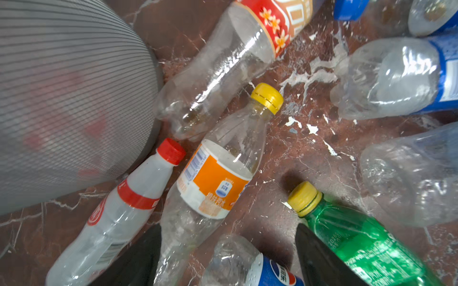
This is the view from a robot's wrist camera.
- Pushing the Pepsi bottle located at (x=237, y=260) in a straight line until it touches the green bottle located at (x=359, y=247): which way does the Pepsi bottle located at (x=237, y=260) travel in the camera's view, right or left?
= right
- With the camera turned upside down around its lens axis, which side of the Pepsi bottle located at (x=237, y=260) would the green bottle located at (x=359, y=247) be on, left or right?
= left
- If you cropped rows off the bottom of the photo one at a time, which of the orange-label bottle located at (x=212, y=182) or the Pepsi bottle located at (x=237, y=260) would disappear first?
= the Pepsi bottle
